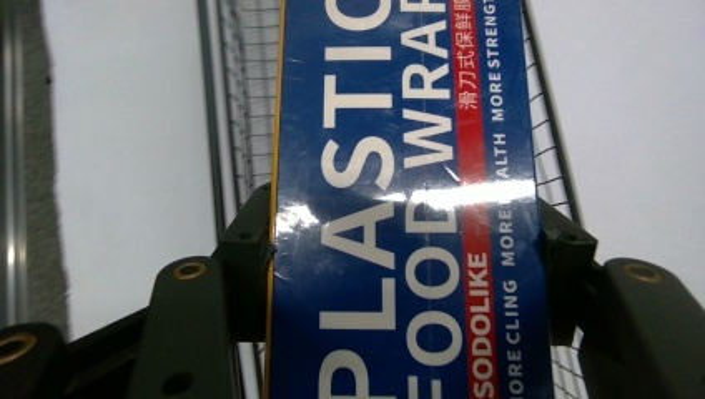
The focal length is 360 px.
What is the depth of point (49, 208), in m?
0.247
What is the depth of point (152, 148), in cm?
25.2
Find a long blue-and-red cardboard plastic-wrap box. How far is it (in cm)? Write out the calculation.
Location: (408, 311)
Endpoints: (276, 199), (536, 199)
Apparent size = 536 - 276 = 260 px
True size ~ 5.6 cm
Depth = focal length * true size / apparent size = 360 * 5.6 / 260 = 7.8 cm
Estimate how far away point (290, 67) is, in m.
0.084
